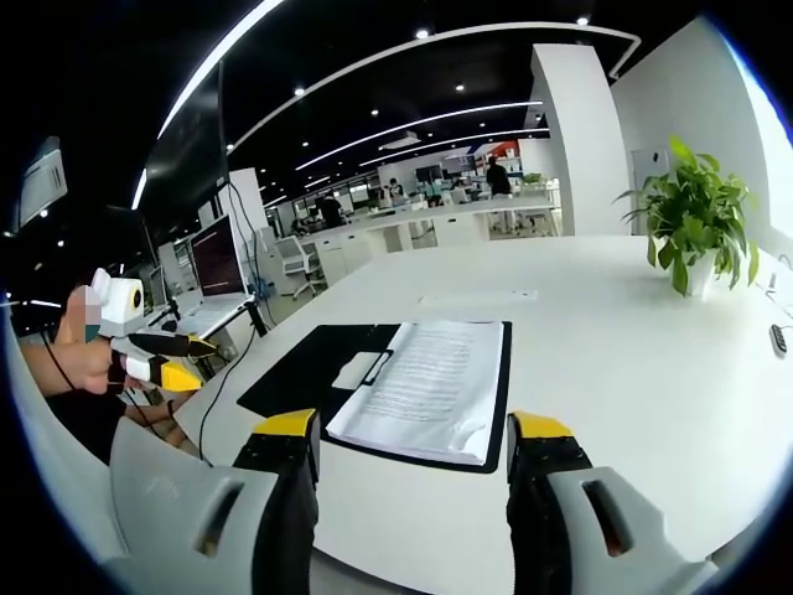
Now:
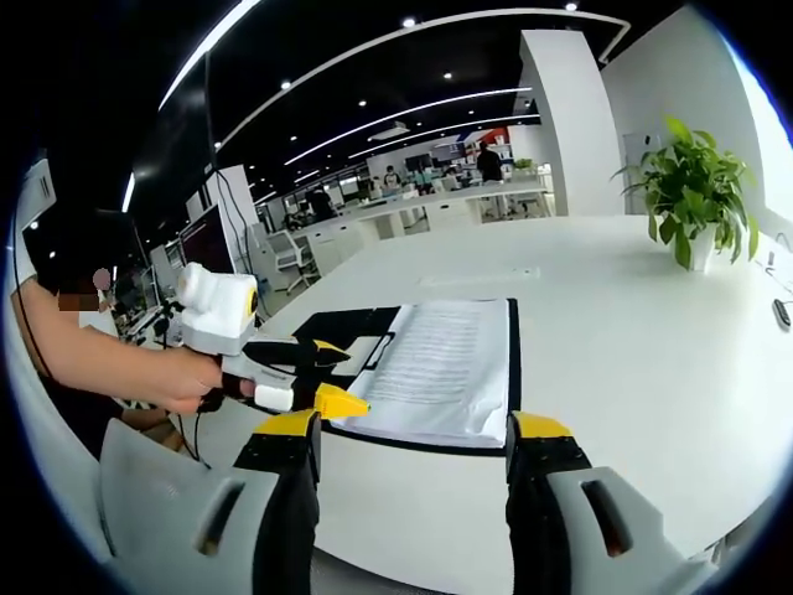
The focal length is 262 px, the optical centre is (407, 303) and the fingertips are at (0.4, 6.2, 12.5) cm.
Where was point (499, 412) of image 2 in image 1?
[482, 432]
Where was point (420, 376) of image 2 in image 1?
[413, 394]
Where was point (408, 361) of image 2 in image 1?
[403, 379]
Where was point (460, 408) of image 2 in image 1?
[447, 426]
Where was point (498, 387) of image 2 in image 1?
[484, 408]
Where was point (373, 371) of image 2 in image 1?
[370, 386]
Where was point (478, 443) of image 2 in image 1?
[462, 459]
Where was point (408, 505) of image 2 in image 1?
[396, 511]
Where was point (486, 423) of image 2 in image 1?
[468, 442]
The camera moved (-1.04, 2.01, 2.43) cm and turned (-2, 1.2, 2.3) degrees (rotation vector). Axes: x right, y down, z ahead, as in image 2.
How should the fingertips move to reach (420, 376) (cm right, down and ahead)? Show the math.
Match in image 1: (413, 394)
Lens distortion: small
Corrected for the turn = (413, 394) rotated by (2, -1.2, -2.3) degrees = (411, 384)
Parallax in x = 411 − 420 = -9 px, too small to triangulate
Depth ≈ 33.7 cm
Right of the camera ≈ 1.8 cm
Down from the camera ≈ 9.6 cm
Offset = (right, down, depth) − fingertips = (1.8, 9.6, 33.7) − (0.4, 6.2, 12.5) = (1.4, 3.4, 21.2) cm
Would the fingertips close on that exact spot? no
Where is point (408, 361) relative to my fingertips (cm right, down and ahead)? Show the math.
Match in image 1: (403, 379)
Lens distortion: small
Corrected for the turn = (403, 379) rotated by (2, -1.2, -2.3) degrees = (400, 369)
Parallax in x = 400 − 408 = -8 px, too small to triangulate
Depth ≈ 37.3 cm
Right of the camera = (x − centre x) × depth / focal length = (408 − 407) × 37.3 / 262 = 0.1 cm
Down from the camera = (y − centre y) × depth / focal length = (361 − 303) × 37.3 / 262 = 8.3 cm
Offset = (right, down, depth) − fingertips = (0.1, 8.3, 37.3) − (0.4, 6.2, 12.5) = (-0.3, 2.1, 24.8) cm
Would the fingertips close on that exact spot? no
